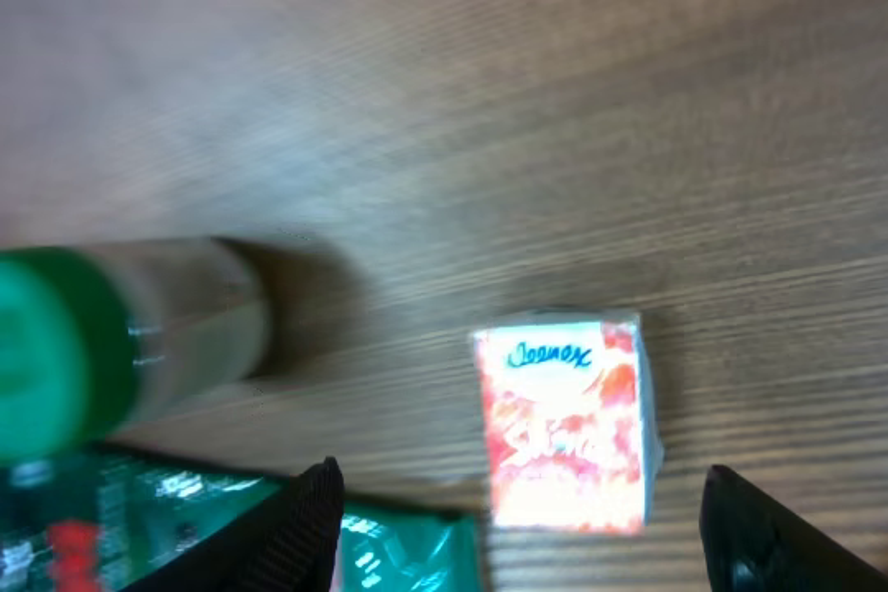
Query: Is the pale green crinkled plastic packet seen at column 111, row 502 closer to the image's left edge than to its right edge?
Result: Yes
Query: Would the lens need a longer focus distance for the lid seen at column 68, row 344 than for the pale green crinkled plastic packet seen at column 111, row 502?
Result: No
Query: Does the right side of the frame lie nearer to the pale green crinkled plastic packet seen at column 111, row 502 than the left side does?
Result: No
